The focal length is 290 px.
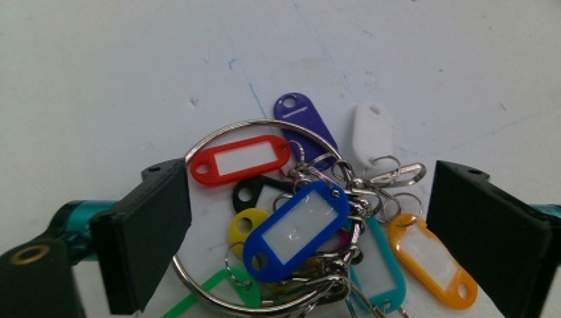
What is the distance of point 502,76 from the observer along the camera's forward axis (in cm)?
19.1

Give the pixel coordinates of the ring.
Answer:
(218, 142)

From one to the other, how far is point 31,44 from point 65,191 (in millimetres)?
93

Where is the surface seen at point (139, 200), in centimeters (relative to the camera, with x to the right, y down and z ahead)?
(-3.3, 1.0, 6.7)

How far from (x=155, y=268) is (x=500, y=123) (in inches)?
7.89

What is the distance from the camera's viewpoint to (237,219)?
4.90 inches

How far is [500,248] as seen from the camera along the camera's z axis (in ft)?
0.218

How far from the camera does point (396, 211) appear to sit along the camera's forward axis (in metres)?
0.137

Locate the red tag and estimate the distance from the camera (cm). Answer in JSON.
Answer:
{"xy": [240, 159], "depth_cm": 13.8}

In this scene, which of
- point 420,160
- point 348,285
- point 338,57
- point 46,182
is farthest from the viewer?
point 338,57

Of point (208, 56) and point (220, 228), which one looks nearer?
point (220, 228)

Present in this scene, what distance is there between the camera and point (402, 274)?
0.129 metres

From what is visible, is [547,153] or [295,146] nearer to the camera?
[295,146]

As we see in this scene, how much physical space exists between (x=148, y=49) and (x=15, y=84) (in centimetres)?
6.8

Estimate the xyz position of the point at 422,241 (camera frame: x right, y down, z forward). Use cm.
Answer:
(6.5, 3.8, 13.1)

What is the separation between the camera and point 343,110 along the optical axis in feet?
0.537

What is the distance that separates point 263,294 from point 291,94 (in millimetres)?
102

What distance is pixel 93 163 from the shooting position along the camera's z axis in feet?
0.439

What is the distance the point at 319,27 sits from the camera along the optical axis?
7.46 inches
